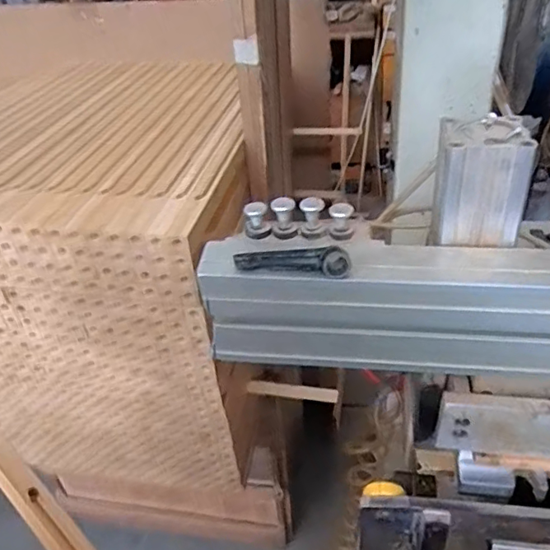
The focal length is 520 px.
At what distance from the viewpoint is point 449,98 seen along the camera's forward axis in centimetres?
69.6

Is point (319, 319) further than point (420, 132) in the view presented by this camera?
No

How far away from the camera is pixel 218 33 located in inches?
43.43

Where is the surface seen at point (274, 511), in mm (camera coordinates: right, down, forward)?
(0, 625, 1388)

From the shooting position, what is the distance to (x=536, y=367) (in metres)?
0.430

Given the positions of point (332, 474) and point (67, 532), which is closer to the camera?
point (67, 532)

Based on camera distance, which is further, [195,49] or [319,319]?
[195,49]

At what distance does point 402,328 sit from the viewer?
1.394 feet

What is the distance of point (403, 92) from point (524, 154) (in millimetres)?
372

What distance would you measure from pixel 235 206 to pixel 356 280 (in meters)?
0.396

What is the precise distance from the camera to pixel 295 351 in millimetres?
463

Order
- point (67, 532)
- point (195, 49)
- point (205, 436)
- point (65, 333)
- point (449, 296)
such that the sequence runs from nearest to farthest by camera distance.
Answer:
point (449, 296) < point (67, 532) < point (65, 333) < point (205, 436) < point (195, 49)

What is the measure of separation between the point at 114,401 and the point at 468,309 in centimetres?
60.4

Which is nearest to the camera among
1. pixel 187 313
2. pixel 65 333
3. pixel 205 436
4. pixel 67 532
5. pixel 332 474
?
pixel 67 532

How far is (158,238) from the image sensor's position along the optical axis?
0.576 metres

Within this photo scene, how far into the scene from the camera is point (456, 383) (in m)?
0.526

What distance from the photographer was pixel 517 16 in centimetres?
219.6

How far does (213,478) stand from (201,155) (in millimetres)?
558

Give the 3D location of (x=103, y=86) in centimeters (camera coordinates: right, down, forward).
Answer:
(-36.7, -40.5, 111.5)

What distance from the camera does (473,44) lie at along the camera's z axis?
0.641 meters

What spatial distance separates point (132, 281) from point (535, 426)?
0.458 meters

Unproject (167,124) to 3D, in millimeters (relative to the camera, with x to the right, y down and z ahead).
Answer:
(-176, -246, 850)

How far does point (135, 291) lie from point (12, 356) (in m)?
0.298
